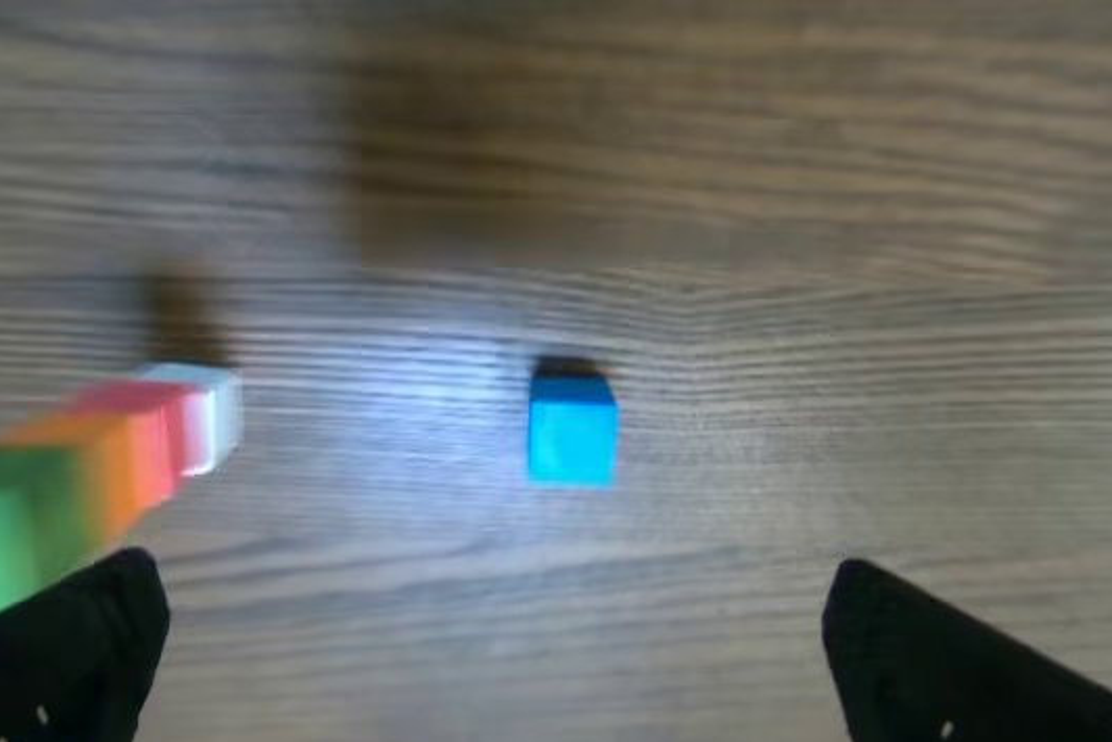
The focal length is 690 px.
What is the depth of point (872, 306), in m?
0.22
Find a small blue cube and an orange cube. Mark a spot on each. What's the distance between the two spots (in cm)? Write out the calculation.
Small blue cube: at (571, 406), depth ≈ 20.2 cm
Orange cube: at (99, 435), depth ≈ 15.7 cm
Gap across the image ≈ 11.4 cm
Depth gap = 20.2 − 15.7 = 4.5 cm
Straight-line distance = √(gap across the image² + depth gap²) = √(11.4² + 4.5²) = 12.3 cm
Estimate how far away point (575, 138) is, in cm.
20.8
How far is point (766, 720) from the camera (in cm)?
26.2
